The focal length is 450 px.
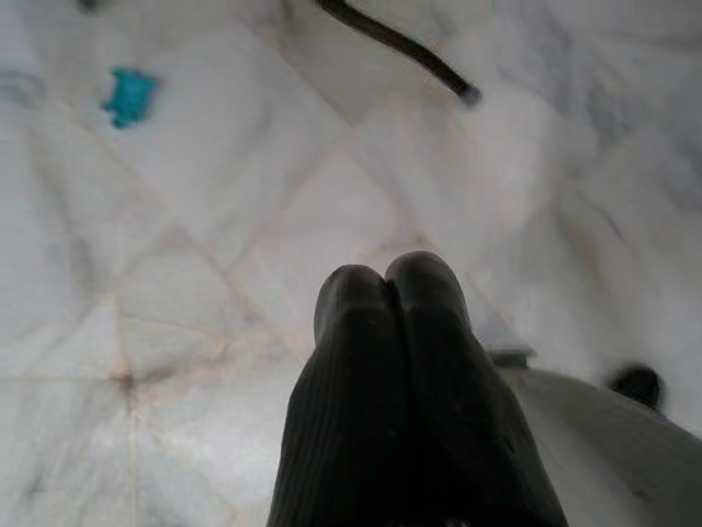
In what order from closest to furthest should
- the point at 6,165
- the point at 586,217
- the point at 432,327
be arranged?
the point at 432,327 → the point at 586,217 → the point at 6,165

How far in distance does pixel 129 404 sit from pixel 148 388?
3.9 cm

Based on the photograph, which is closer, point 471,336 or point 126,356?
point 471,336

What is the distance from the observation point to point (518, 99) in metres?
0.668

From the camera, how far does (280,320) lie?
26.61 inches

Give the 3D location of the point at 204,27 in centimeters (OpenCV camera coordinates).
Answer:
(-27.1, -42.2, 80.2)

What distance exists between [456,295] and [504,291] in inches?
23.78

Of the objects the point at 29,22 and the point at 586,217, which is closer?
the point at 586,217

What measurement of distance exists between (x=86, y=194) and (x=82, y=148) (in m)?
0.096

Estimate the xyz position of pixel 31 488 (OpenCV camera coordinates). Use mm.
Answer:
(-501, 350, 690)

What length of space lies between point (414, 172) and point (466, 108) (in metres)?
0.125

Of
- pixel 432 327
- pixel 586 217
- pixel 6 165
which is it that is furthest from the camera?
pixel 6 165

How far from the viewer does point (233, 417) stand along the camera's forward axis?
669mm

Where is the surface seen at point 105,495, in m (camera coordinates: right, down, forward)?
(-0.379, 0.356, 0.677)

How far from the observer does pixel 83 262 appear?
2.357 feet

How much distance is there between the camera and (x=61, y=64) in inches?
32.31

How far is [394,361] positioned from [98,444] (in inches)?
30.83

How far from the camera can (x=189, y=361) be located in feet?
2.236

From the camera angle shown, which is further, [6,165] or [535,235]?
[6,165]

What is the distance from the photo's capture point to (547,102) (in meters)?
0.667

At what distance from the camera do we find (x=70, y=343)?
2.302 feet

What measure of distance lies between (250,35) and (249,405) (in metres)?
0.615

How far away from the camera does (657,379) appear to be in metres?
0.628
